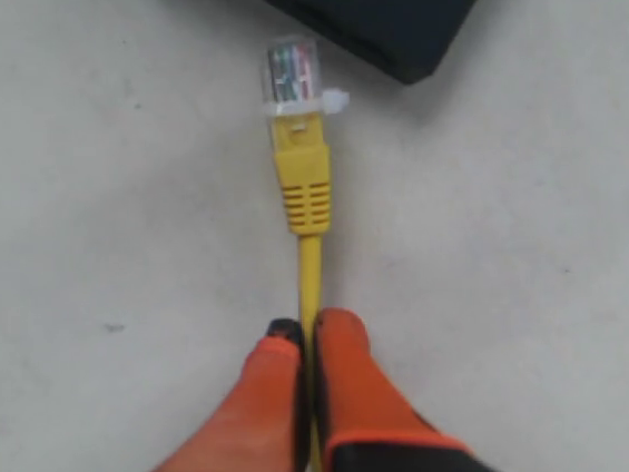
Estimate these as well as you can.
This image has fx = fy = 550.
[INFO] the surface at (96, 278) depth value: 14 cm
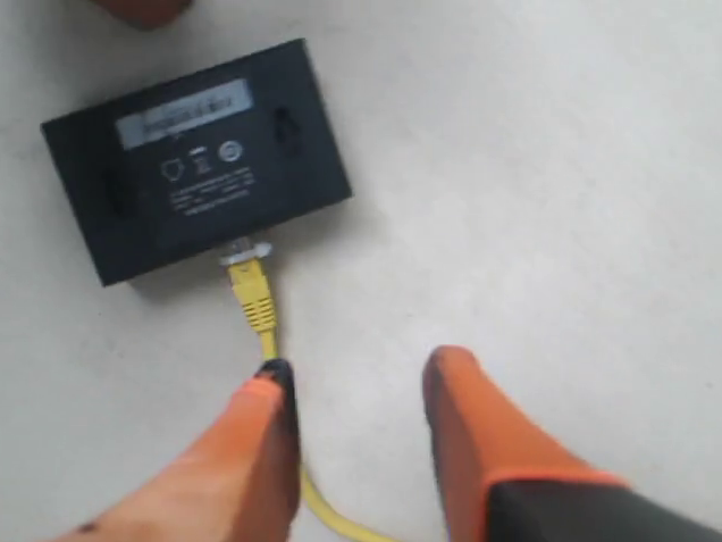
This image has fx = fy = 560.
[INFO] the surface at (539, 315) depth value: 22 cm
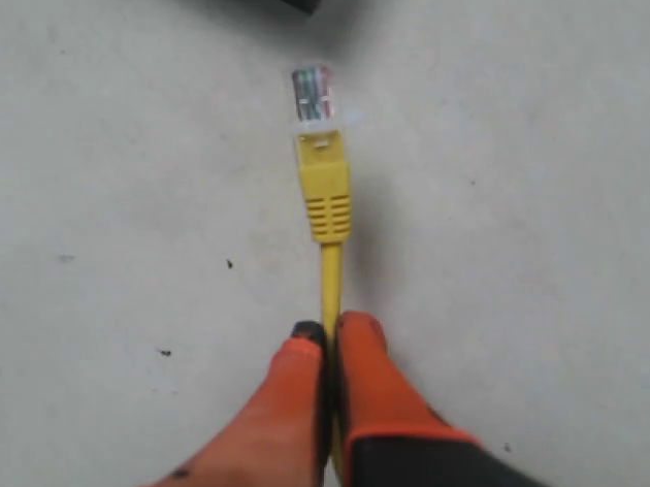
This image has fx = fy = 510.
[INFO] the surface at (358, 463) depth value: 7 cm
